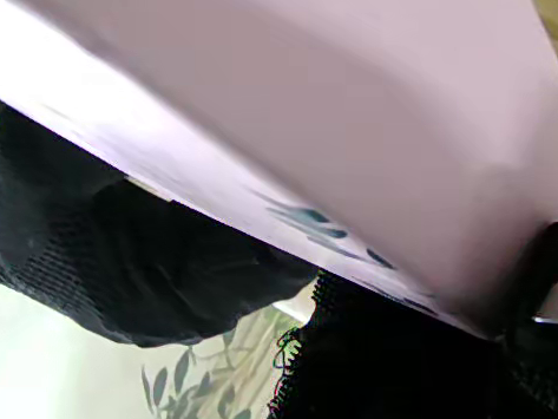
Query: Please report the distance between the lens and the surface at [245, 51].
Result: 66 millimeters.
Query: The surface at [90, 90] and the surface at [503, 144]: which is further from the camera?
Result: The surface at [503, 144].
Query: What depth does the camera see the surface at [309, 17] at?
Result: 68 millimeters.
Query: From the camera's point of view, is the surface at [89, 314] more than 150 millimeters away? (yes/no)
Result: Yes.
